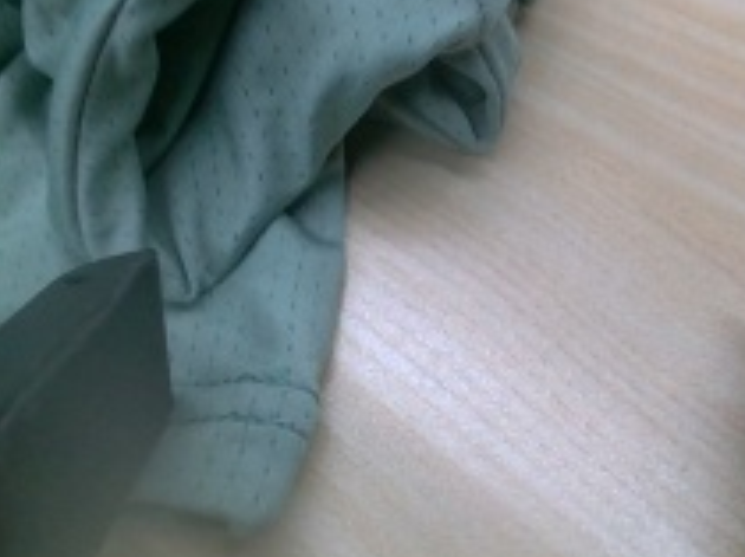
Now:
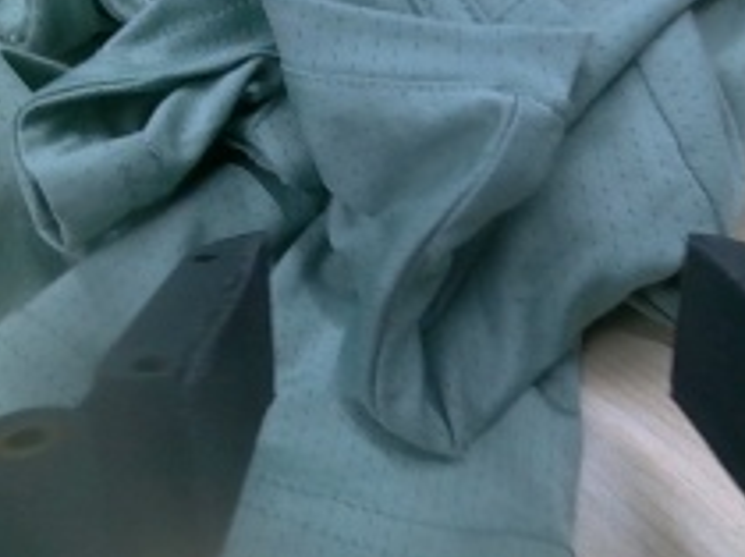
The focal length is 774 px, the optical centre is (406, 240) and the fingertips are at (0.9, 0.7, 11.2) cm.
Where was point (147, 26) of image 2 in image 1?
out of view
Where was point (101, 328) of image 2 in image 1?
out of view
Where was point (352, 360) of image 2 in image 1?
[58, 195]
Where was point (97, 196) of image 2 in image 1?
out of view
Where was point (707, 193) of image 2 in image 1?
out of view
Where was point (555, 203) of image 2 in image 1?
out of view
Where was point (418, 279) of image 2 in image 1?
[113, 83]
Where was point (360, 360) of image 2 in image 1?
[56, 189]
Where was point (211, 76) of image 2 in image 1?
out of view
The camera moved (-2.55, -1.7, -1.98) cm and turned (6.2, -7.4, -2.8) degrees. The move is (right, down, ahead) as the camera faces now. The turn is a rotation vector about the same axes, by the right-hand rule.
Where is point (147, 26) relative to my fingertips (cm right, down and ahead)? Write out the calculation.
In image 1: out of view, so can't triangulate
Depth by eye ≈ 15.6 cm
Right of the camera = (x − centre x) × depth ÷ focal length = (147 − 406) × 15.6 ÷ 774 = -5.2 cm
Down from the camera = (y − centre y) × depth ÷ focal length = (26 − 240) × 15.6 ÷ 774 = -4.3 cm
Offset = (right, down, depth) − fingertips = (-5.2, -4.3, 15.6) − (0.9, 0.7, 11.2) = (-6.1, -5.0, 4.4) cm
Would the fingertips close on that exact spot? no
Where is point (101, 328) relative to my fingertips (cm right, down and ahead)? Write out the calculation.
In image 1: out of view, so can't triangulate
Depth by eye ≈ 13.4 cm
Right of the camera = (x − centre x) × depth ÷ focal length = (101 − 406) × 13.4 ÷ 774 = -5.3 cm
Down from the camera = (y − centre y) × depth ÷ focal length = (328 − 240) × 13.4 ÷ 774 = 1.5 cm
Offset = (right, down, depth) − fingertips = (-5.3, 1.5, 13.4) − (0.9, 0.7, 11.2) = (-6.2, 0.8, 2.2) cm
Would the fingertips close on that exact spot? no
